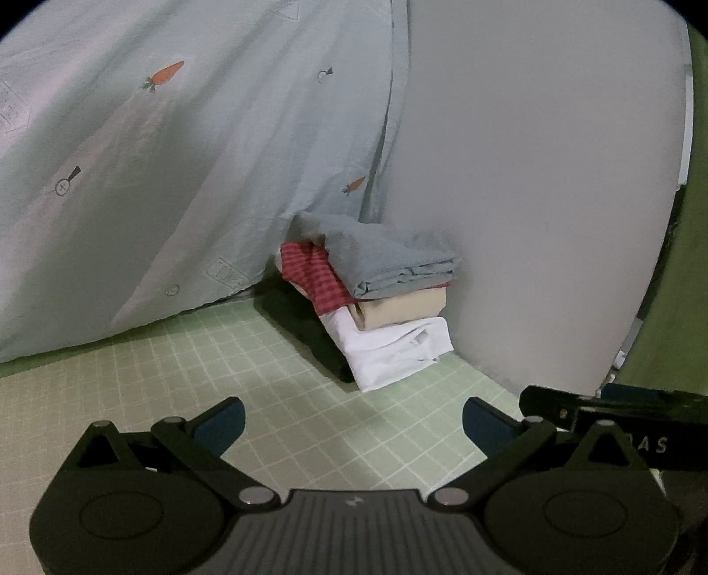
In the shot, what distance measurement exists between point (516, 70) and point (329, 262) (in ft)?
1.575

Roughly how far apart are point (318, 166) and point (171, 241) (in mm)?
313

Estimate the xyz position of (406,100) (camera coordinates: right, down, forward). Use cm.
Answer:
(11.0, -46.5, 59.4)

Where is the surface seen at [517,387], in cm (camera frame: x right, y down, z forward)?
(29.8, 13.1, 54.7)

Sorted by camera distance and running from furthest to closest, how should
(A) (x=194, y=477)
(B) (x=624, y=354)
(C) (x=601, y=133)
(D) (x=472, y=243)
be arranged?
(D) (x=472, y=243), (B) (x=624, y=354), (C) (x=601, y=133), (A) (x=194, y=477)

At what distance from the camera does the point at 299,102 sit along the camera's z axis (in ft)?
1.620

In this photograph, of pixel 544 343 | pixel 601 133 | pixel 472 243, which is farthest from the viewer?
pixel 472 243

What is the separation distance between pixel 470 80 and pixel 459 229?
0.300m

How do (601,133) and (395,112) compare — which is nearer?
(601,133)

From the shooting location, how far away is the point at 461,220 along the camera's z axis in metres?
0.579

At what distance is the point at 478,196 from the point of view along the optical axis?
1.765ft

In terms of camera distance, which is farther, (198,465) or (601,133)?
(601,133)

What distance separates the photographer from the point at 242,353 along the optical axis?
537mm

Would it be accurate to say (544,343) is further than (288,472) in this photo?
Yes

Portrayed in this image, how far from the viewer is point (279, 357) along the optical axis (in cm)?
54.7

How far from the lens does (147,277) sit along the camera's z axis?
492 millimetres

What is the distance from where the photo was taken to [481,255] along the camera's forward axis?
563 mm

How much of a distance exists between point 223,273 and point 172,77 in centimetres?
37.9

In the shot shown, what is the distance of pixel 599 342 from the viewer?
0.415m

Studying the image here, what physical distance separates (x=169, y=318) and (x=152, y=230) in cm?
19.6

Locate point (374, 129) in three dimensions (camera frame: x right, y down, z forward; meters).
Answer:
(0.040, -0.395, 0.618)

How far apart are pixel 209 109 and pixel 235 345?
404mm

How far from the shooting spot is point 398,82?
568 millimetres
